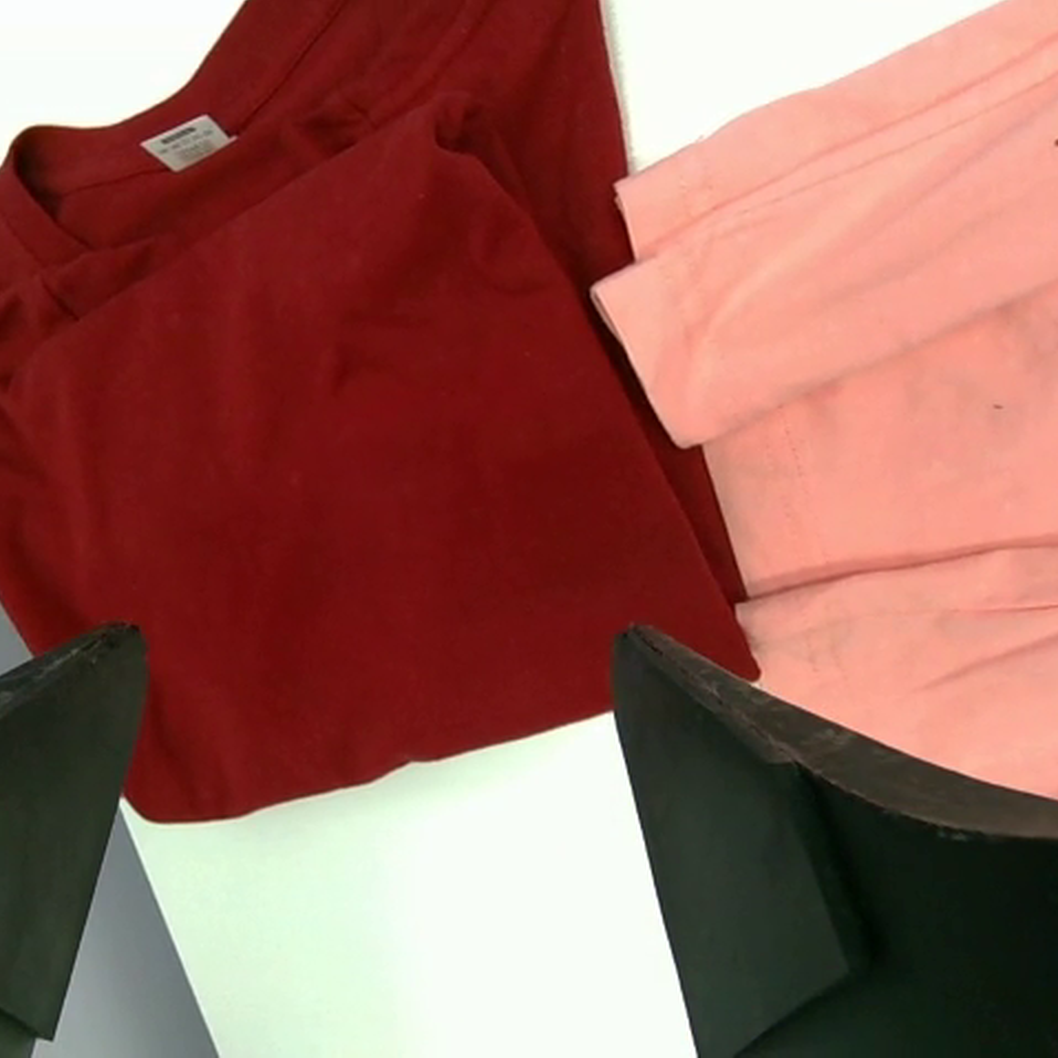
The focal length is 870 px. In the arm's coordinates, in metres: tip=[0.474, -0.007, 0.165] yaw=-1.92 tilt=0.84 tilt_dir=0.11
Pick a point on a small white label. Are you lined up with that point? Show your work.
Small white label: pixel (188, 142)
Spot straight below the gripper: (562, 535)
Error right in the picture ≈ -0.131 m
Error up in the picture ≈ 0.127 m
Picture right, in the arm's axes = (cos(yaw), sin(yaw)) = (cos(-1.92), sin(-1.92)) = (-0.342, -0.940)
Picture up, in the arm's axes = (-sin(yaw), cos(yaw)) = (0.940, -0.342)
Move = error right × picture right + error up × picture up = -0.131 × (-0.342, -0.940) + 0.127 × (0.940, -0.342) = (0.164, 0.080) m
New position = tip + move = (0.474, -0.007) + (0.164, 0.080) = (0.638, 0.073) m
Length of the move = √(0.164² + 0.080²) = 0.182 m
Lined up (within 0.02 m)? 0.182 ≥ 0.02, so no
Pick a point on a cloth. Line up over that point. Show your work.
Cloth: pixel (862, 305)
Spot straight below the gripper: (562, 535)
Error right in the picture ≈ 0.075 m
Error up in the picture ≈ 0.065 m
Picture right, in the arm's axes = (cos(yaw), sin(yaw)) = (cos(-1.92), sin(-1.92)) = (-0.342, -0.940)
Picture up, in the arm's axes = (-sin(yaw), cos(yaw)) = (0.940, -0.342)
Move = error right × picture right + error up × picture up = 0.075 × (-0.342, -0.940) + 0.065 × (0.940, -0.342) = (0.035, -0.093) m
New position = tip + move = (0.474, -0.007) + (0.035, -0.093) = (0.509, -0.100) m
Length of the move = √(0.035² + (-0.093)²) = 0.099 m
Lined up already (within 0.02 m)? 0.099 ≥ 0.02, so no
